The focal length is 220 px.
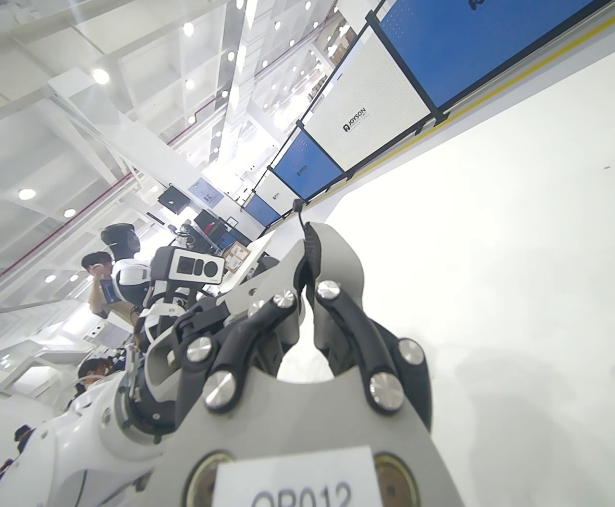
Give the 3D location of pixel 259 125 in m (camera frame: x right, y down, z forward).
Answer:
(-1.526, -2.793, 5.295)

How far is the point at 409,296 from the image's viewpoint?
264 millimetres

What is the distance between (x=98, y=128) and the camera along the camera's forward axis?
2.884 meters

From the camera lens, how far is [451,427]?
0.517 feet

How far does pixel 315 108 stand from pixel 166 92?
3.320m

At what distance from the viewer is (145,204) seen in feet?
13.680

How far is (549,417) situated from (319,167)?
9.540 feet

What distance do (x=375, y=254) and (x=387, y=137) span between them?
2.125m

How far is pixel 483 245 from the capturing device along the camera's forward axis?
0.233 metres

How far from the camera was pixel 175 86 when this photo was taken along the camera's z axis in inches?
151.43

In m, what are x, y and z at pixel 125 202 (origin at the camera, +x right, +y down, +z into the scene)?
(-3.825, -0.695, 4.177)

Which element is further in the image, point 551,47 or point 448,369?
point 551,47

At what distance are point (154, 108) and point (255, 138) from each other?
6.600 ft

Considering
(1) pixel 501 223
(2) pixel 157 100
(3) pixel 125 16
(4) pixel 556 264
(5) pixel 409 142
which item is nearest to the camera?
(4) pixel 556 264

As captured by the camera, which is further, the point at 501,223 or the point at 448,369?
the point at 501,223

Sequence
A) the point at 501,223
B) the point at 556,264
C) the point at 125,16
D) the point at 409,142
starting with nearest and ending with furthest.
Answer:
the point at 556,264 → the point at 501,223 → the point at 409,142 → the point at 125,16

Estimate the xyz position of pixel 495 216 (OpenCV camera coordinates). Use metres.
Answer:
(0.199, -0.025, 0.244)

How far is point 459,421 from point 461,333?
65 millimetres

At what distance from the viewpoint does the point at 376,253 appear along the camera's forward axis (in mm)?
373

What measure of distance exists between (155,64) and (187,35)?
69.2 centimetres

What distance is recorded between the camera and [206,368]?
0.218 feet

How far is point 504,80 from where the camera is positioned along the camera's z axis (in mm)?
1454

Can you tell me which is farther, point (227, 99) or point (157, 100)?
point (227, 99)
